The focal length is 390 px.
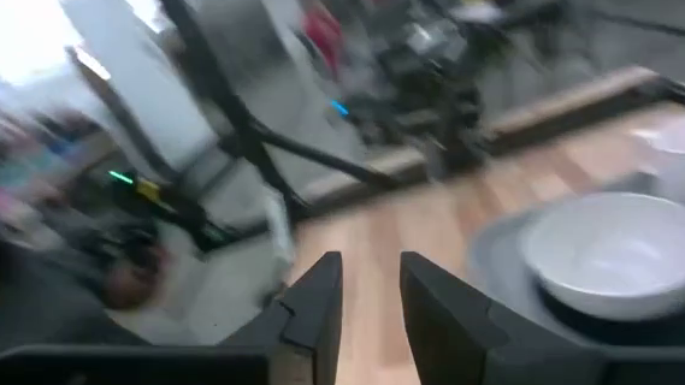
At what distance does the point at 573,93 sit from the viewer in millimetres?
818

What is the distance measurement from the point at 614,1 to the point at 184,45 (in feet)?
12.37

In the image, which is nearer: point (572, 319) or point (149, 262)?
point (572, 319)

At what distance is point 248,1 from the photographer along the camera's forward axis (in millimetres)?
3562

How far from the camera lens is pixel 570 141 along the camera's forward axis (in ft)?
2.32

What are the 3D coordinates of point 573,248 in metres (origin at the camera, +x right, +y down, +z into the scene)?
(0.266, 0.064, 0.453)

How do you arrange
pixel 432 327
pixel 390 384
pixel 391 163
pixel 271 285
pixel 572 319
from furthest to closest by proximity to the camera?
pixel 391 163
pixel 271 285
pixel 390 384
pixel 572 319
pixel 432 327

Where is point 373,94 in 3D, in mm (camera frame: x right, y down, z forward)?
(47, -146, 591)

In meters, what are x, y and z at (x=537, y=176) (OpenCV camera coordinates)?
(0.325, -0.027, 0.660)

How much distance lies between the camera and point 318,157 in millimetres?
788

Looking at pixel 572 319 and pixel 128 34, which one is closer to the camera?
pixel 572 319

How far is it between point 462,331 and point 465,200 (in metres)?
0.65

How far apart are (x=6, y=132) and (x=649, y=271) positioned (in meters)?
3.78

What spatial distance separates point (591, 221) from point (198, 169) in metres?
0.78

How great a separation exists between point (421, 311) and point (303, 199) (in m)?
0.83

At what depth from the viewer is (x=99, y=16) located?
251.7 centimetres

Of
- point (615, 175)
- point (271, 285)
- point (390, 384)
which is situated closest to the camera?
point (390, 384)

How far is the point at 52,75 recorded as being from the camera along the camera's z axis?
304.4 centimetres

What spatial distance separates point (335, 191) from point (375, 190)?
10.4 cm

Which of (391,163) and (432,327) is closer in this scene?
(432,327)

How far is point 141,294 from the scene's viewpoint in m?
0.71

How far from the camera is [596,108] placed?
0.73m

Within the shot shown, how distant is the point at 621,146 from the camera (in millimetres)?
634
